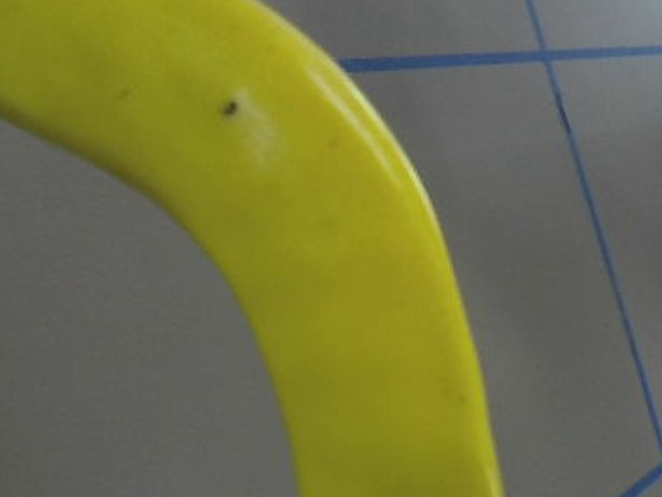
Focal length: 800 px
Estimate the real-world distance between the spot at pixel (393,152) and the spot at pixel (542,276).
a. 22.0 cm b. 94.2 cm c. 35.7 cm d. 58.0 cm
d.
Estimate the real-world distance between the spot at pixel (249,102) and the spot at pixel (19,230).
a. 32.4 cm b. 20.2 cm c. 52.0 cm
a.
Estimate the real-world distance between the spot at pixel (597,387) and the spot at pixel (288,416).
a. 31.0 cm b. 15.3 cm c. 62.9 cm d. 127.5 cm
c.
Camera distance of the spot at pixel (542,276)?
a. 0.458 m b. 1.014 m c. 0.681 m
c.
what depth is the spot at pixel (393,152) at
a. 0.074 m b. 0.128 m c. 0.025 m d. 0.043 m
b.
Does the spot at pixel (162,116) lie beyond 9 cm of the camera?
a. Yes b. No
a.
